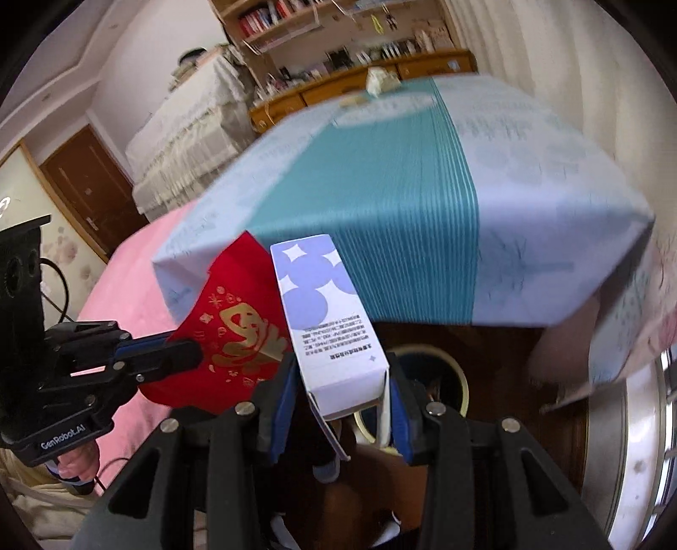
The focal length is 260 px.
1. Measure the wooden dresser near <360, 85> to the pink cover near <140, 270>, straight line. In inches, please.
~46.6 inches
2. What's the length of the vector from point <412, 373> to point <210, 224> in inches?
~21.1 inches
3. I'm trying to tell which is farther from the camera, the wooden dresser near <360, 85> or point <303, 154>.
the wooden dresser near <360, 85>
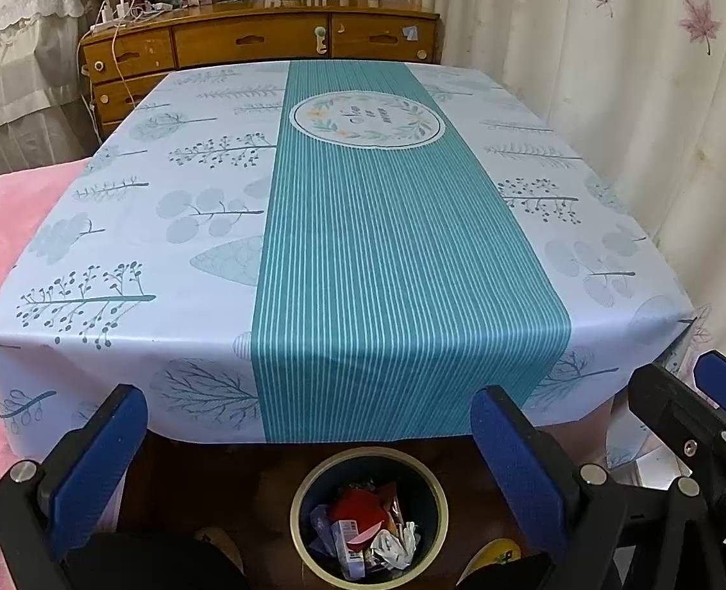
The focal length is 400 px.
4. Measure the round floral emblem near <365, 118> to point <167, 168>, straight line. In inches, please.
~10.2 inches
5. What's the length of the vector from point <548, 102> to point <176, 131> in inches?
~23.6 inches
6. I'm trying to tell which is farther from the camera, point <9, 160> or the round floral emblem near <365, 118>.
point <9, 160>
